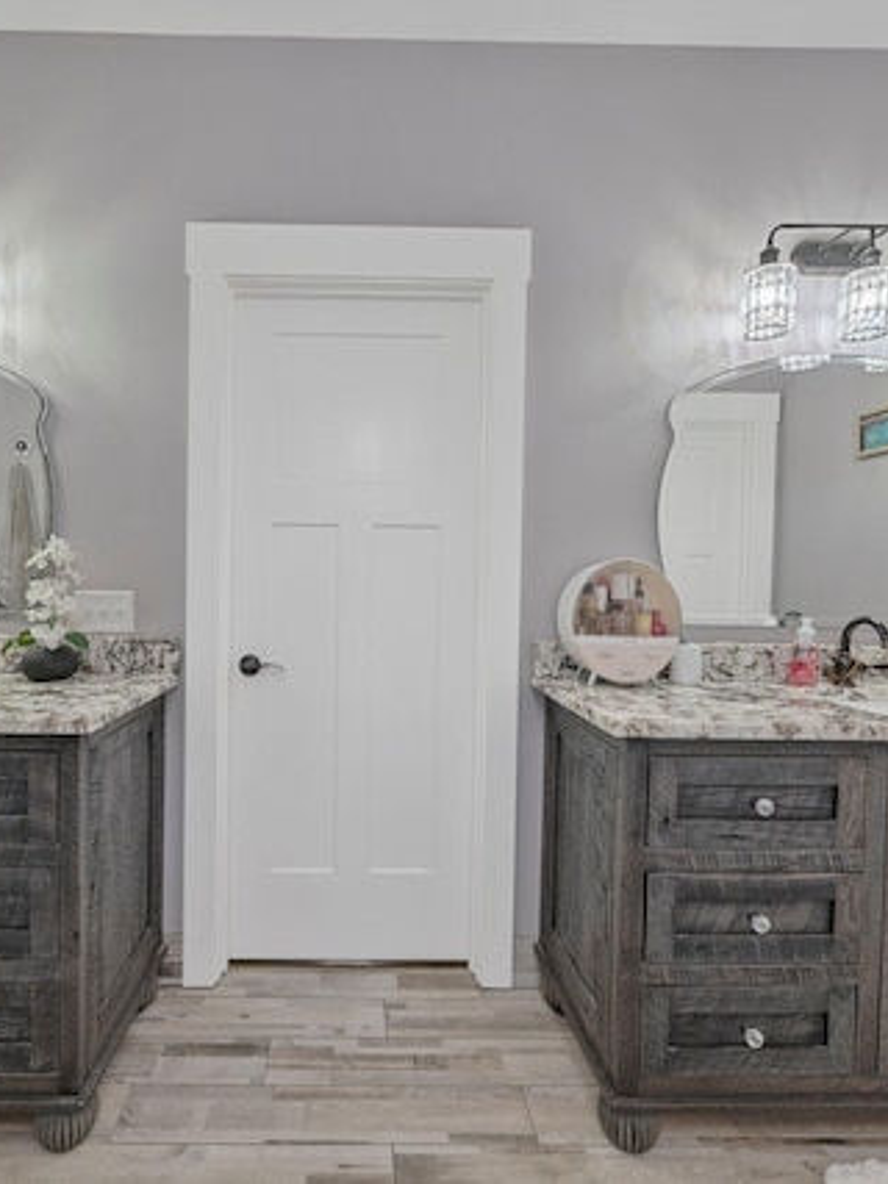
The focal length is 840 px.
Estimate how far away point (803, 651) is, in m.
2.47
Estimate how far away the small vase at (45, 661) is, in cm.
229.5
